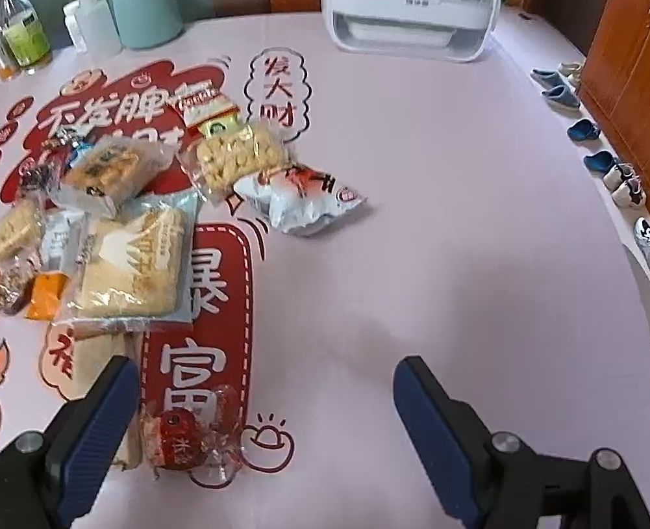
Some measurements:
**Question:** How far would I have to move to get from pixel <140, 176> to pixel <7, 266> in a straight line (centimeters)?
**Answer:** My estimate is 18.8 centimeters.

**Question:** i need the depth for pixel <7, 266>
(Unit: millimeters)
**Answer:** Somewhere near 333 millimeters.

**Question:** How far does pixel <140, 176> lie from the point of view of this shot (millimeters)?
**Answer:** 361 millimeters, roughly.

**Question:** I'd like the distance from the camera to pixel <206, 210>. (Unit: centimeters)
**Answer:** 37.8 centimeters or so.

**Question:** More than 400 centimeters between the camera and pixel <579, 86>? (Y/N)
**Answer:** N

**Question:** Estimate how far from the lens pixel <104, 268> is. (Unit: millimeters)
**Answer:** Roughly 302 millimeters from the viewpoint.

